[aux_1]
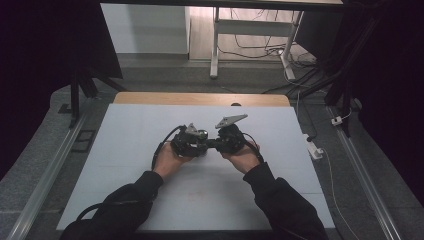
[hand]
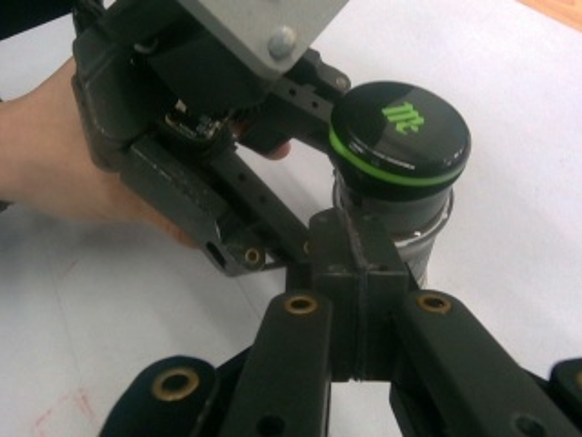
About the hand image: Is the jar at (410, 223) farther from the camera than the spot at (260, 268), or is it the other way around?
Comparing how far the jar at (410, 223) and the spot at (260, 268) are from the camera, the farther is the spot at (260, 268).

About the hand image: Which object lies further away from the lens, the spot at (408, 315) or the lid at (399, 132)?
Checking the spot at (408, 315) against the lid at (399, 132), the farther from the camera turns out to be the lid at (399, 132).

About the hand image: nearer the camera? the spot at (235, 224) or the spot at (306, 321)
Out of the spot at (235, 224) and the spot at (306, 321), closest to the camera is the spot at (306, 321).

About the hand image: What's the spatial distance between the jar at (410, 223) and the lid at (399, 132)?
The Euclidean distance from the jar at (410, 223) to the lid at (399, 132) measures 2.5cm.

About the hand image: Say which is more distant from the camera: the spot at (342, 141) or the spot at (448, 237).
Depth comparison of the spot at (342, 141) and the spot at (448, 237): the farther is the spot at (448, 237).

